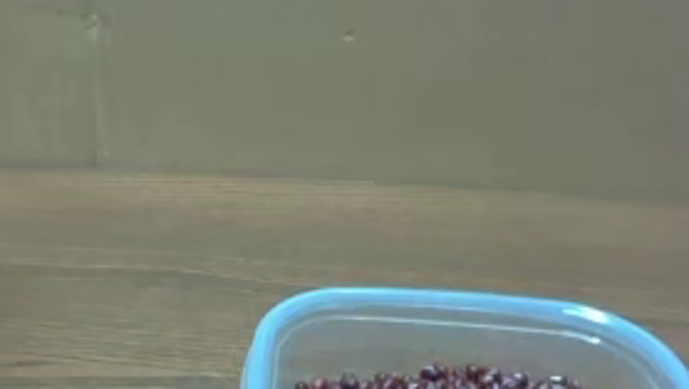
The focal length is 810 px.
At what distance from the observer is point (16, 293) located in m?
0.453

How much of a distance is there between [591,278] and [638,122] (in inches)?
5.92

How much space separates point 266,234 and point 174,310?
0.112m

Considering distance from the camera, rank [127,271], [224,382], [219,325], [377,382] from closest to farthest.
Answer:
[377,382], [224,382], [219,325], [127,271]

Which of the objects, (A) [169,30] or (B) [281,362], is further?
(A) [169,30]

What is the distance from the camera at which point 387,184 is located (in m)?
0.635

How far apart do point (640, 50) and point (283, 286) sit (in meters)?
0.302

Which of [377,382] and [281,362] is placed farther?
[377,382]

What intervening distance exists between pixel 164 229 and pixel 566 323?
0.283 meters

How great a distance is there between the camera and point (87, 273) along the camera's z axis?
0.481m

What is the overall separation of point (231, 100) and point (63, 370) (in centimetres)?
27.6

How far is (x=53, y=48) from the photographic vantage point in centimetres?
58.8

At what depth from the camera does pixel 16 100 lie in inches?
23.74

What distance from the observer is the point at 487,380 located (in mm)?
348

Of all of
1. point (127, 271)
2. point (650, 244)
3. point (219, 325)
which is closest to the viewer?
point (219, 325)

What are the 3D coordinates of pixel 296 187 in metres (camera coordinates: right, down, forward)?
(-0.039, -0.006, 0.619)

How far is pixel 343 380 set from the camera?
34.8 cm

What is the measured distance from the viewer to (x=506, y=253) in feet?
1.805

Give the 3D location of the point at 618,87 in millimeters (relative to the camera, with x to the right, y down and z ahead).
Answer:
(185, -75, 612)

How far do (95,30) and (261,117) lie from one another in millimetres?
142

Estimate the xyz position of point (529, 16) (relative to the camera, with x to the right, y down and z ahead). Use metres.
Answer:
(0.122, -0.123, 0.591)

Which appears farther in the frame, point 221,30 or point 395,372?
point 221,30

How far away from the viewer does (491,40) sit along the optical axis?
0.597 metres
